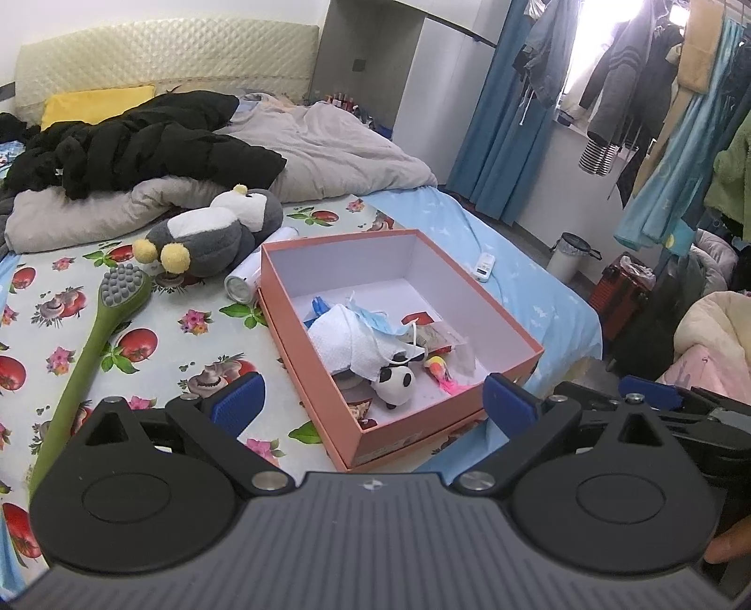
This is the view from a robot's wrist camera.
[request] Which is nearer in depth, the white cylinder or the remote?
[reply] The white cylinder.
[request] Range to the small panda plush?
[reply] 447 mm.
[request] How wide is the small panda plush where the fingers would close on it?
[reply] 56 mm.
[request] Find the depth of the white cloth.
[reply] 429 mm.
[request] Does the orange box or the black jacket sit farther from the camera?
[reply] The black jacket.
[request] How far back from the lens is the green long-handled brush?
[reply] 382 mm.
